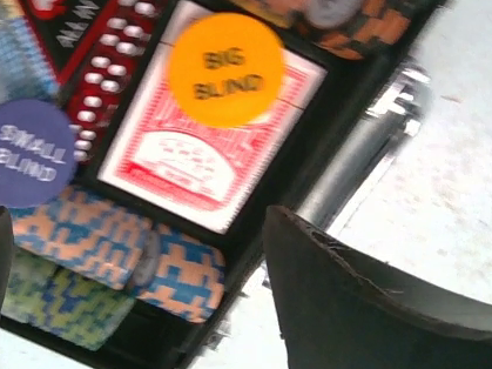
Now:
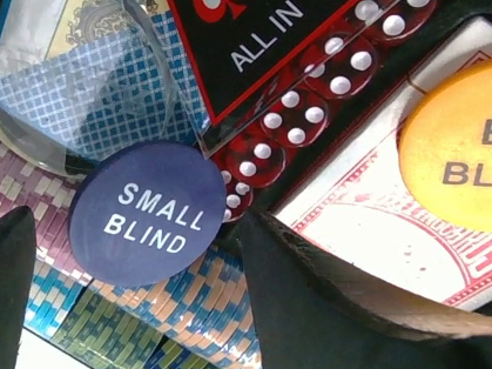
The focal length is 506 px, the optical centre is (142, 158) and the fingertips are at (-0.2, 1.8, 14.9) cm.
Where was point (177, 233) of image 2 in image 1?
[47, 165]
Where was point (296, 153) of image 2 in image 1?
[115, 98]
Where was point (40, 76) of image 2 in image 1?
out of view
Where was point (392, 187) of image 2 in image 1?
[173, 110]
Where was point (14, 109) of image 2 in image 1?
out of view
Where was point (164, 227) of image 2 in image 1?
[37, 160]
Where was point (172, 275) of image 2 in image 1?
[48, 200]
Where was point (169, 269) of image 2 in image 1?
[45, 194]
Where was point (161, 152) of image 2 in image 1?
[28, 103]
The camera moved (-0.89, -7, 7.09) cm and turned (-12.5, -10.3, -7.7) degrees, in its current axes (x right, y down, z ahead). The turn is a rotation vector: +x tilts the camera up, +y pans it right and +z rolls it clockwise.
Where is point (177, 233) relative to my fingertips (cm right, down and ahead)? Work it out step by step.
In image 1: (47, 165)
Lens distortion: small
Corrected for the turn = (47, 165) rotated by (12.5, 10.3, 7.7) degrees = (145, 47)
Shift in y = 47 - 233 = -186 px
Pixels from centre = 47 - 158 = -111 px
Depth = (focal length · move down - pixels from centre · move ahead) / shift = (506 · (-7) - (-111) · 7.09) / (-186) = (-3542 - (-786.99)) / (-186) = -2755.01 / (-186) = 14.8 cm
Right of the camera = (x - centre x) · depth / focal length = (177 - 142) · 14.8 / 506 = 1.0 cm
Down from the camera = (y - centre y) · depth / focal length = (233 - 158) · 14.8 / 506 = 2.2 cm
Offset = (right, down, depth) - fingertips = (1.0, 2.2, 14.8) - (-0.2, 1.8, 14.9) = (1.2, 0.4, -0.1) cm
Between the fingers? yes
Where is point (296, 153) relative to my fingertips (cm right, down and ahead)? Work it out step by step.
In image 1: (115, 98)
Lens distortion: small
Corrected for the turn = (115, 98) rotated by (12.5, 10.3, 7.7) degrees = (224, -17)
Shift in y = -17 - 153 = -170 px
Pixels from centre = -17 - 158 = -175 px
Depth = (focal length · move down - pixels from centre · move ahead) / shift = (506 · (-7) - (-175) · 7.09) / (-170) = (-3542 - (-1240.75)) / (-170) = -2301.25 / (-170) = 13.5 cm
Right of the camera = (x - centre x) · depth / focal length = (296 - 142) · 13.5 / 506 = 4.1 cm
Down from the camera = (y - centre y) · depth / focal length = (153 - 158) · 13.5 / 506 = -0.1 cm
Offset = (right, down, depth) - fingertips = (4.1, -0.1, 13.5) - (-0.2, 1.8, 14.9) = (4.3, -1.9, -1.4) cm
Between the fingers? no
